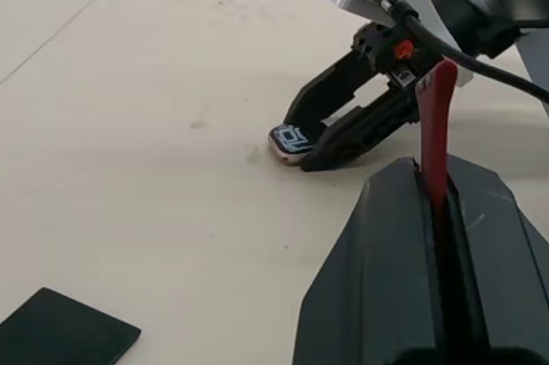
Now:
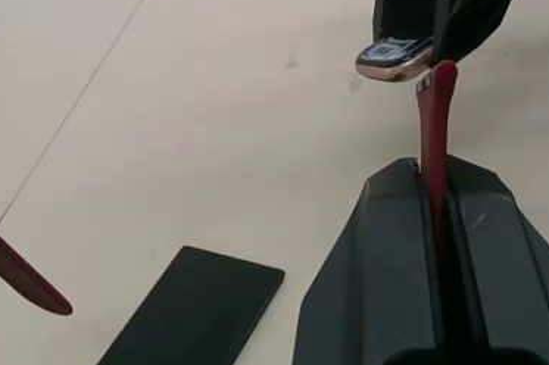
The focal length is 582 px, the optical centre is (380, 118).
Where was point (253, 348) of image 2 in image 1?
out of view
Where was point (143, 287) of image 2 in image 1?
out of view
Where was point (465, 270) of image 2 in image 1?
on the gripper
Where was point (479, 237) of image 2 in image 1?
on the gripper
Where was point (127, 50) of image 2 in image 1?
[34, 74]
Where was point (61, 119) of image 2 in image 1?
out of view
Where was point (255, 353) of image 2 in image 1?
out of view
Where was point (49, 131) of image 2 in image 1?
out of view
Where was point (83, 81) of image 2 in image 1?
out of view
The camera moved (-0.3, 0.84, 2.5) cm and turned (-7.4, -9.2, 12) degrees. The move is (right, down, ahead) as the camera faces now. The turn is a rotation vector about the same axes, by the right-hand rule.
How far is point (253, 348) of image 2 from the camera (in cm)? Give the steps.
Match in image 1: out of view, so can't triangulate
Estimated depth ≈ 23.1 cm
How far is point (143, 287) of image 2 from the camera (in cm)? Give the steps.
Match in image 1: out of view, so can't triangulate
Estimated depth ≈ 26.4 cm
